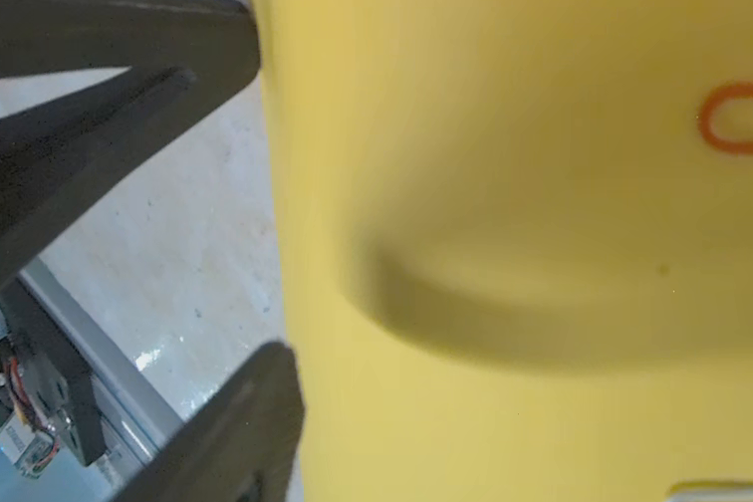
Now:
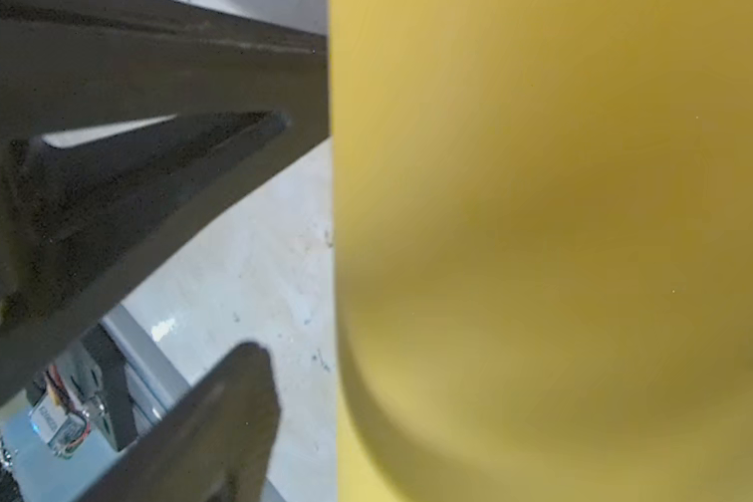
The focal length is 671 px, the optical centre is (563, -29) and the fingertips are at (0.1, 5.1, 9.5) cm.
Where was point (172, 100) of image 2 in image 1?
[69, 54]
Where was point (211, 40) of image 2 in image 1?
[108, 2]
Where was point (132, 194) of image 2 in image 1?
[44, 158]
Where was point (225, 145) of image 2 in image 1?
[133, 105]
